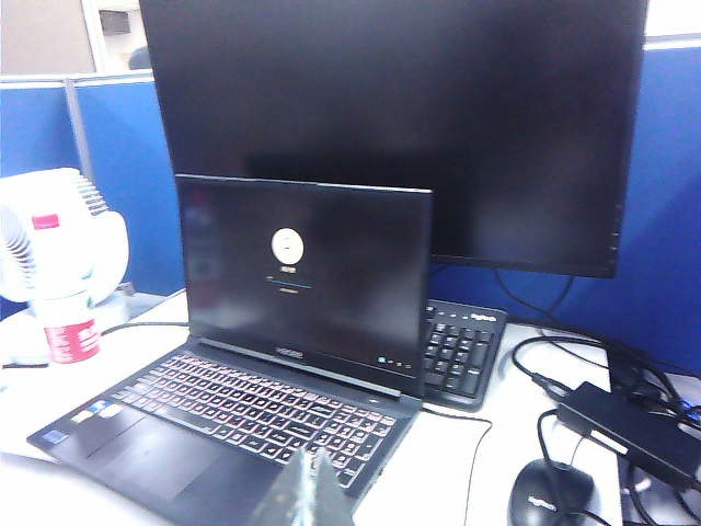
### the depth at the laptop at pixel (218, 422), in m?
About 0.542 m.

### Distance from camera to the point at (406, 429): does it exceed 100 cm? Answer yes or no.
No.

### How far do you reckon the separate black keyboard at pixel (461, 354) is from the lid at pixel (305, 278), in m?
About 0.212 m.

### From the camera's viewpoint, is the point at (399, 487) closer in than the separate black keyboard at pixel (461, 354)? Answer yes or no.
Yes.

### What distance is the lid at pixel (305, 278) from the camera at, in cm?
About 59.0 cm.

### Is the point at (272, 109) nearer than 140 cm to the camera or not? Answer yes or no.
Yes.

